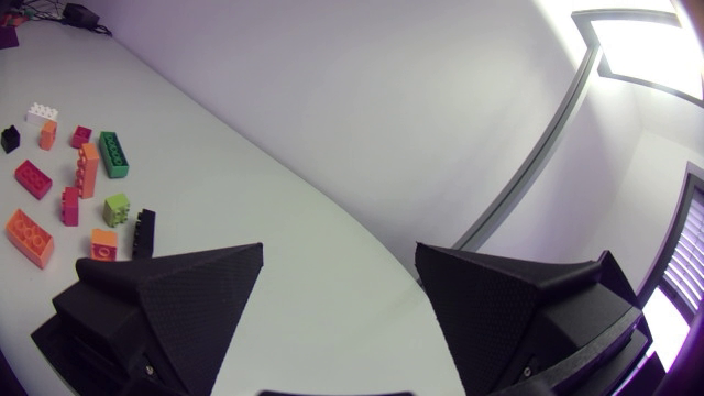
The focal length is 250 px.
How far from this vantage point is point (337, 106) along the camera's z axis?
2.439 feet

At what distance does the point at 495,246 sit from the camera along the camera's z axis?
3.175ft

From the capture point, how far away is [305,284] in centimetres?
39.0

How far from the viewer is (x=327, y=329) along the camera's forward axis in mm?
329

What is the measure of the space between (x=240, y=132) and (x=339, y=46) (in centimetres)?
41.3

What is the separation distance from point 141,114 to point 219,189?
27.2cm

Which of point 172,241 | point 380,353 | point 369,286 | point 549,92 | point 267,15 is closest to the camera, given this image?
point 172,241

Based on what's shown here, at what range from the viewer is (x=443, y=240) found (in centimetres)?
94.1

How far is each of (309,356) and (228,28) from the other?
0.87m

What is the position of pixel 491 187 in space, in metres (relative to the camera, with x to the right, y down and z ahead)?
(0.587, 0.009, 0.869)

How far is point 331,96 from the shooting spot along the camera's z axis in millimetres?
731

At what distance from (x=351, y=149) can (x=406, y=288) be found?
0.46 m

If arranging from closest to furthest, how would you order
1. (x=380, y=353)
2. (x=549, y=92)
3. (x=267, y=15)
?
(x=380, y=353) → (x=267, y=15) → (x=549, y=92)

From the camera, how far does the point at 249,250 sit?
0.322ft

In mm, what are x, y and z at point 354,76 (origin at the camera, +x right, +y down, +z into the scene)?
(36, -330, 710)

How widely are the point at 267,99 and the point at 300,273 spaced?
0.55 m

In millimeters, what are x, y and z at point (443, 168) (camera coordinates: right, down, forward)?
(356, -58, 833)

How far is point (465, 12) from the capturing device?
2.069ft

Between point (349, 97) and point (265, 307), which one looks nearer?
point (265, 307)

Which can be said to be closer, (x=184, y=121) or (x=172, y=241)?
(x=172, y=241)

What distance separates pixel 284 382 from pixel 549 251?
58.43 inches

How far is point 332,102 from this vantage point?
0.74 metres

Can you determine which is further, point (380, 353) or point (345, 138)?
point (345, 138)
